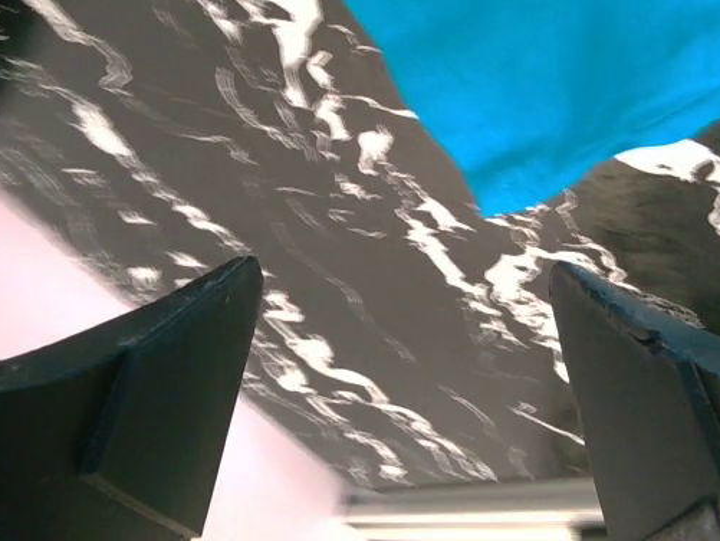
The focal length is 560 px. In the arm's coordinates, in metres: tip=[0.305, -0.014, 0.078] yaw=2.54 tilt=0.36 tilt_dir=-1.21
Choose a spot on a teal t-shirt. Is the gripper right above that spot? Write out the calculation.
Teal t-shirt: pixel (568, 7)
Spot straight below the gripper: (462, 145)
Gap right in the image ≈ 0.028 m
Gap up in the image ≈ 0.052 m
Image right, in the arm's axes = (cos(yaw), sin(yaw)) = (cos(2.54), sin(2.54)) = (-0.824, 0.566)
Image up, in the arm's axes = (-sin(yaw), cos(yaw)) = (-0.566, -0.824)
Move = gap right · image right + gap up · image up = 0.028 · (-0.824, 0.566) + 0.052 · (-0.566, -0.824) = (-0.053, -0.027) m
New position = tip + move = (0.305, -0.014) + (-0.053, -0.027) = (0.252, -0.041) m
Length of the move = √((-0.053)² + (-0.027)²) = 0.059 m
Lined up (within 0.02 m)? 0.059 ≥ 0.02, so no
